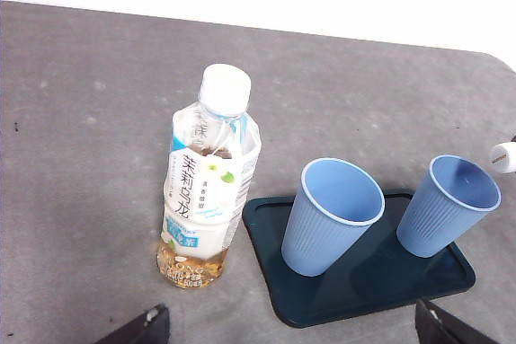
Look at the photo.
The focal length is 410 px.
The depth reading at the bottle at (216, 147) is 267 mm.
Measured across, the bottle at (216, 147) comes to 58 mm.
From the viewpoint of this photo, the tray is 458 mm away.
